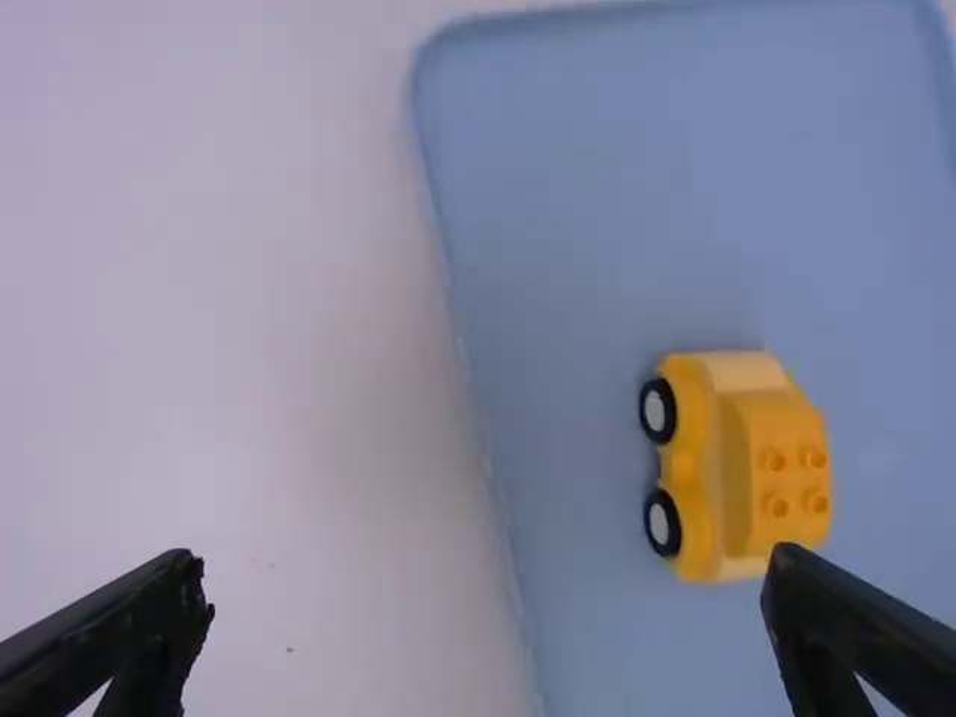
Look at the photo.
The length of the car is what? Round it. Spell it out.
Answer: Nine centimetres
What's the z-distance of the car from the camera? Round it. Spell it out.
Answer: Twenty-one centimetres
